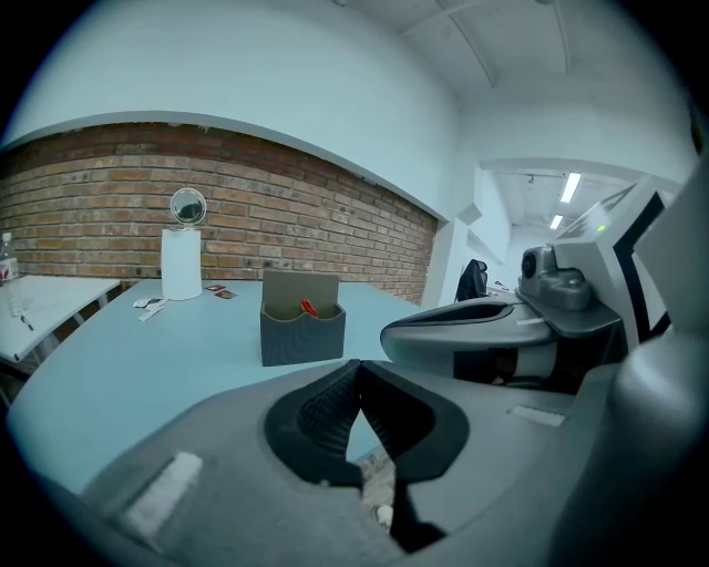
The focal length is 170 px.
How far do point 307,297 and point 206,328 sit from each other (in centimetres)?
25.7

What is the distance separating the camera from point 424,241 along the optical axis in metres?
1.460

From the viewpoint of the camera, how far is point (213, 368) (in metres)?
0.210

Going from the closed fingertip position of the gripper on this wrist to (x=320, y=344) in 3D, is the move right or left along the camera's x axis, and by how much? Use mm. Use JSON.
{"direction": "left", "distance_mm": 75}

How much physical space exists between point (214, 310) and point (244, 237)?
0.398m

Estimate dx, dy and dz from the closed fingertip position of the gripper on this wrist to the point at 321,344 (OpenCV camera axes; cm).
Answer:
(-7.3, 6.7, 19.0)

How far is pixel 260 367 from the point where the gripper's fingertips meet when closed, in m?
0.243

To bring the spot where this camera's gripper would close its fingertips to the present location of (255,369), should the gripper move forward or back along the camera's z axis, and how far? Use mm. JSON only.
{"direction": "forward", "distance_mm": 132}

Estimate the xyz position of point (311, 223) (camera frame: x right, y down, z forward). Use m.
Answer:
(-0.229, -0.302, 0.821)

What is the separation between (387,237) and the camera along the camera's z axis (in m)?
1.165

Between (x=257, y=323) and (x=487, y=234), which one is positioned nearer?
(x=257, y=323)

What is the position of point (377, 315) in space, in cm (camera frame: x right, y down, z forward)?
(7.5, 12.1, 59.1)

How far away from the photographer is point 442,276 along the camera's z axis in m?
1.506

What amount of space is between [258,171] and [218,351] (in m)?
0.738

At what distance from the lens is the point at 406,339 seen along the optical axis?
8.9cm

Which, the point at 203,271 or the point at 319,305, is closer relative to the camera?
the point at 319,305

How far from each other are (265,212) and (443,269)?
4.960 feet

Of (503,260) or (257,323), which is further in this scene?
(503,260)

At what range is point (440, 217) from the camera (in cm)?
137.7

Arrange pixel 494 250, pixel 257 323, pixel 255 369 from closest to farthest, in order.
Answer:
pixel 255 369, pixel 257 323, pixel 494 250

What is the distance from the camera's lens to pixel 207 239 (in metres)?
0.553

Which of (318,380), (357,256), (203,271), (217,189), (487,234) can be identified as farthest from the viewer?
(487,234)

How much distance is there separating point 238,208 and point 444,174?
1.564 meters

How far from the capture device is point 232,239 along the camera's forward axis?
0.616m

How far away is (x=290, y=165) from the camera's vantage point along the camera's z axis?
0.676 m

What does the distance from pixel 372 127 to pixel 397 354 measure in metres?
1.099

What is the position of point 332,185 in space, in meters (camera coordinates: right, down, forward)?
(-0.127, -0.523, 0.832)
